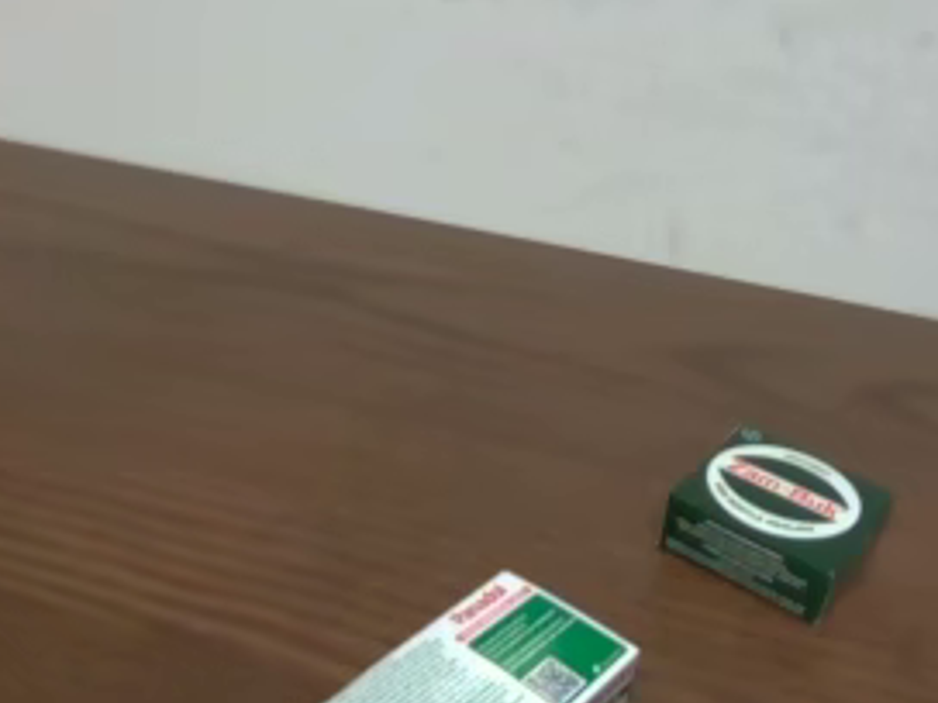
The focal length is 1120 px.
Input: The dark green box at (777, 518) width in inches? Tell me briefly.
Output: The dark green box at (777, 518): about 2.5 inches.
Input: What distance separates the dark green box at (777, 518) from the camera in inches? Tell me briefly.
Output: It's roughly 15.1 inches from the lens.
